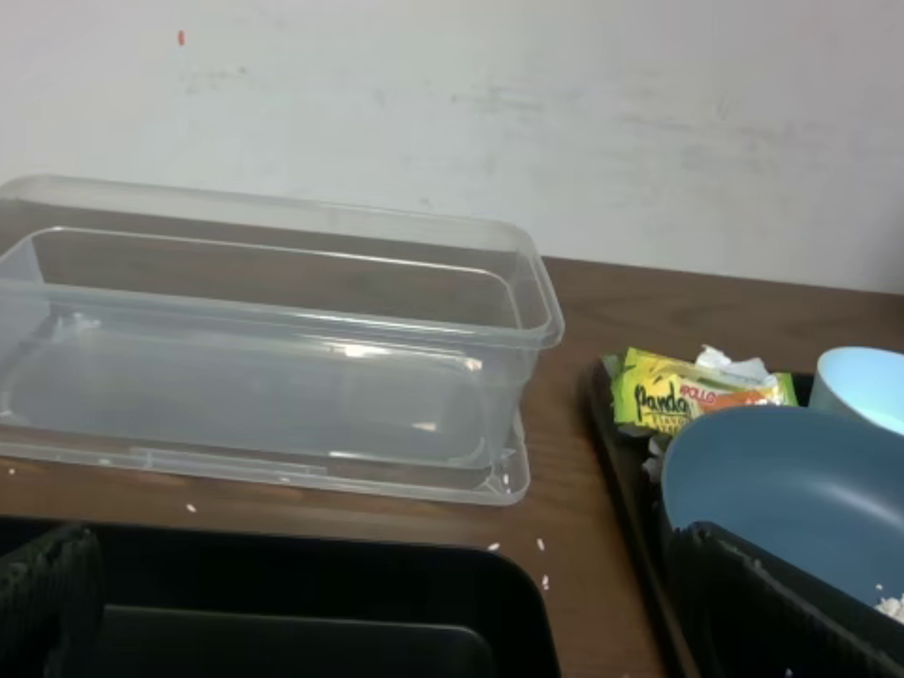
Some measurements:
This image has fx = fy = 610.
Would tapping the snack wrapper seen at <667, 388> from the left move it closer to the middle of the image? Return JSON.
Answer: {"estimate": "no"}
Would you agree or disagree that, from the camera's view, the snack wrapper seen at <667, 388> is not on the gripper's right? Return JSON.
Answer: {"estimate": "disagree"}
